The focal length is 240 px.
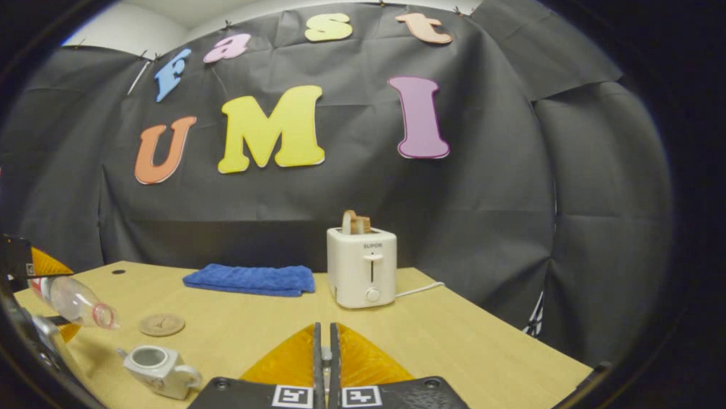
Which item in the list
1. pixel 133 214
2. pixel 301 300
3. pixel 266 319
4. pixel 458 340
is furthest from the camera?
pixel 133 214

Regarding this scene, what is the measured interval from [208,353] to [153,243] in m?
0.732

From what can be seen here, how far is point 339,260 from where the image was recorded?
1.464 feet

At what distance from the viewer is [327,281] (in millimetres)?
590

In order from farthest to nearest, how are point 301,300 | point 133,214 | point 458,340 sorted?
point 133,214 > point 301,300 > point 458,340

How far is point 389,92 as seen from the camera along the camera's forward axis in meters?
0.689

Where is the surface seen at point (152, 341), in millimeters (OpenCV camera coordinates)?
(-324, 233, 195)

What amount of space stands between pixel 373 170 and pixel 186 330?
25.15 inches

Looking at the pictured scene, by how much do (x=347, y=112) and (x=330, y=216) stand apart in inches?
14.43

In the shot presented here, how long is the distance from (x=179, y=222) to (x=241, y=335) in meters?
0.607

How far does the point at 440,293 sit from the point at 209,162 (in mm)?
851

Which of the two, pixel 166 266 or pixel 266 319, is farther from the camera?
pixel 166 266

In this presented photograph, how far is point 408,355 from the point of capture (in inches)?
10.27

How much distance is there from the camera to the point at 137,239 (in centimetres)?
63.6

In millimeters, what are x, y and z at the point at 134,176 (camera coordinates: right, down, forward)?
(-930, -191, 643)

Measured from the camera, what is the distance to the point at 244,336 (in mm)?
293

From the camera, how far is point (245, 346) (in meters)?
0.261

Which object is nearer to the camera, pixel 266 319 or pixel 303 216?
pixel 266 319

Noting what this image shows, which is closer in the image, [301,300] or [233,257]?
[301,300]

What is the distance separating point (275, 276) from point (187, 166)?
0.567m

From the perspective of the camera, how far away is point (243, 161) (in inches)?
27.46

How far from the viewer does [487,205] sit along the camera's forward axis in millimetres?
665

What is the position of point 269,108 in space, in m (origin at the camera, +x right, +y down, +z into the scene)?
(-0.293, -0.381, 0.705)
